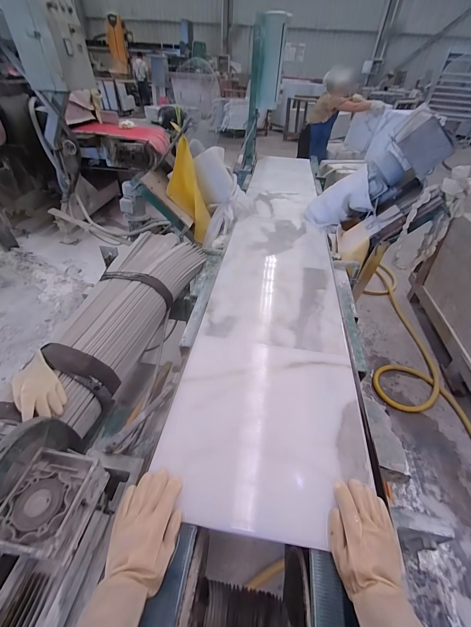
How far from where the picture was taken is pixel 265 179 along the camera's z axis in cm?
199.2

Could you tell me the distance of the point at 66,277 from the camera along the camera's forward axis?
2.114 meters

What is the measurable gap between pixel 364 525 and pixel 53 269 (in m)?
2.480

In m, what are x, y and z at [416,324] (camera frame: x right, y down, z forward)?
(1.311, 0.080, 1.991)

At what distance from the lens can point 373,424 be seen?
3.493 feet

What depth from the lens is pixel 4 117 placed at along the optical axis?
1.960 m

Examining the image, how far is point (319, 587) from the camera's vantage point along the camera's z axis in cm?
45.5

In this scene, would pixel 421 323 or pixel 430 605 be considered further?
pixel 421 323

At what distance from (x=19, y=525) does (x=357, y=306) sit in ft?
7.119

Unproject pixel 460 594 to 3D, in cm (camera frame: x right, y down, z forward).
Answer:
(81.2, 101.6, 99.5)

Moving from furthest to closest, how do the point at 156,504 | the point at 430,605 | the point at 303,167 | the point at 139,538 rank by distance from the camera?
the point at 303,167
the point at 430,605
the point at 156,504
the point at 139,538

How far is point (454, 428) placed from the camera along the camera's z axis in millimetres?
1437

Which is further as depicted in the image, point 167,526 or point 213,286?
point 213,286

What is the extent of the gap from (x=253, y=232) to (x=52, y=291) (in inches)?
62.29

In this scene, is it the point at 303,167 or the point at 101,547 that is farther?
the point at 303,167

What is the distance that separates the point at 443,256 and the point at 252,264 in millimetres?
1524

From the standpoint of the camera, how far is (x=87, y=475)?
493 mm

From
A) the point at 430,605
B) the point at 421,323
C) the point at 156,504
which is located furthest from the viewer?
the point at 421,323

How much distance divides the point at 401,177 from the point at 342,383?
106.9 centimetres

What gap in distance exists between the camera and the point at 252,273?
1.101 meters

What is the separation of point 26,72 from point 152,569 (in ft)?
8.935

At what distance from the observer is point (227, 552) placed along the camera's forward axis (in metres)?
1.041

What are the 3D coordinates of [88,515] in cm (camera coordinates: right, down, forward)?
(-27.0, 37.2, 50.6)
